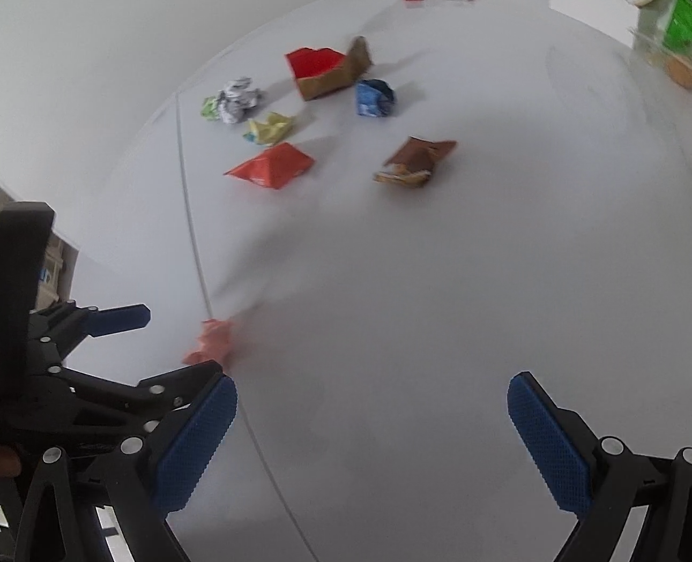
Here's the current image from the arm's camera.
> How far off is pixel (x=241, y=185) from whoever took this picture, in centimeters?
30.9cm.
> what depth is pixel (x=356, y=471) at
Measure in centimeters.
17.0cm.
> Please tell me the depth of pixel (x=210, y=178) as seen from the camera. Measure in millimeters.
333mm.
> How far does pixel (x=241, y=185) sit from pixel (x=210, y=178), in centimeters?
5.6cm.
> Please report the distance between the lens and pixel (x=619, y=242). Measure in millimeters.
179mm.
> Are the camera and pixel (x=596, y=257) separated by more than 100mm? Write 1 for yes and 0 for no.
1
